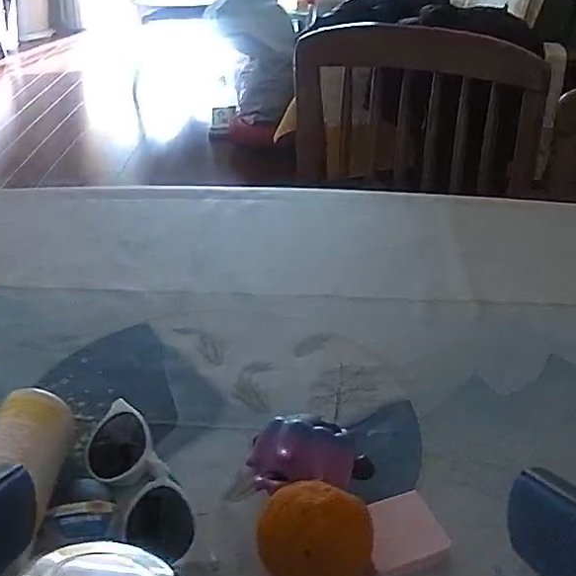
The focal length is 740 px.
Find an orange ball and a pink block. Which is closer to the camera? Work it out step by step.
Orange ball: pixel (316, 530), depth ≈ 30.9 cm
Pink block: pixel (409, 538), depth ≈ 34.7 cm
Compare the depths: 30.9 < 34.7
Answer: orange ball
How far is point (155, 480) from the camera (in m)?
0.363
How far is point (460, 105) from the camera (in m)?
1.263
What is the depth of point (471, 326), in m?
0.515
